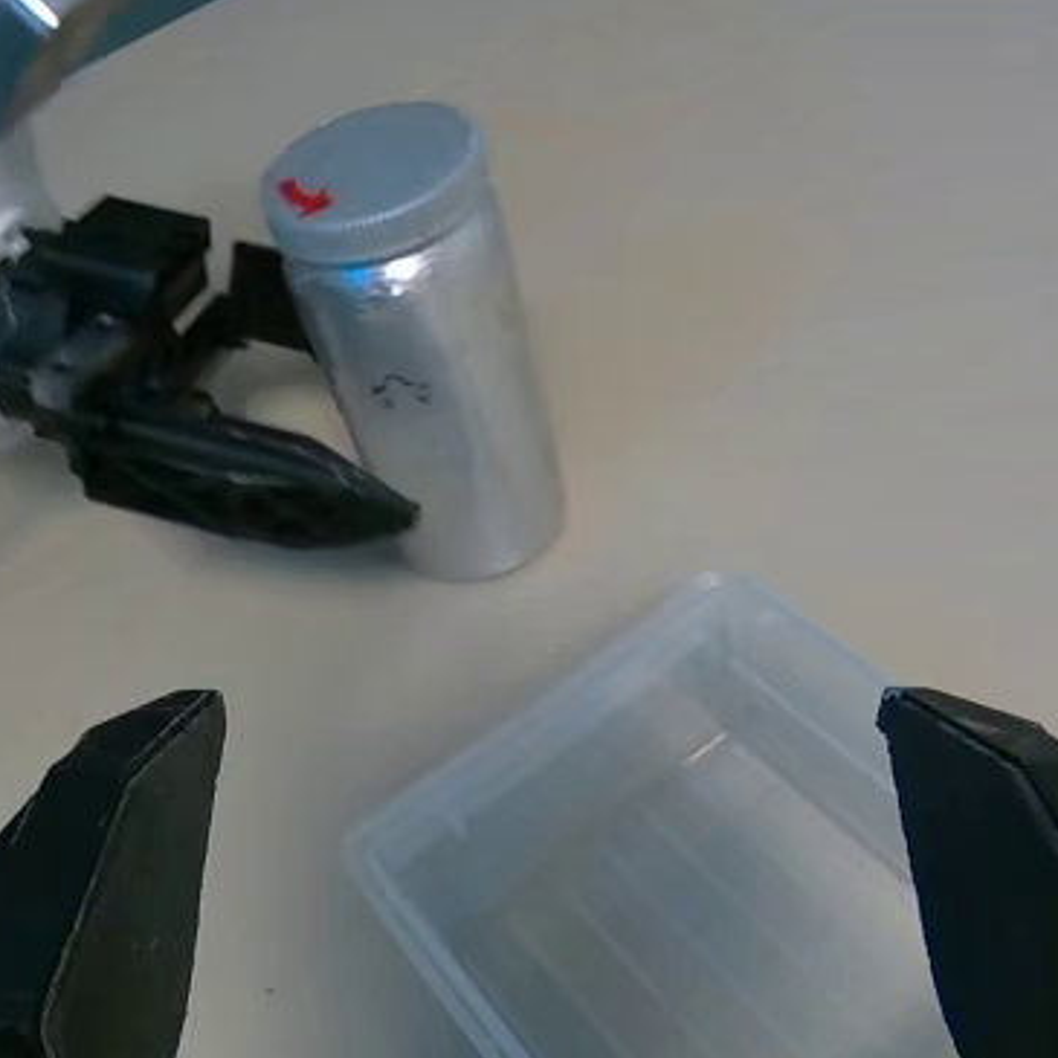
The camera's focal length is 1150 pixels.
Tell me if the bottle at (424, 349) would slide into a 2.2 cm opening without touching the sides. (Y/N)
N
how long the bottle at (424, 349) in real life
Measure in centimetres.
My estimate is 11.8 cm.
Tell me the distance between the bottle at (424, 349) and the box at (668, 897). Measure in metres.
About 0.131 m, straight-line.
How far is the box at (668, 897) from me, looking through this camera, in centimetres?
The box at (668, 897) sits about 24.1 cm away.
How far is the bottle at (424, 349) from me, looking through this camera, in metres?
Somewhere near 0.256 m.
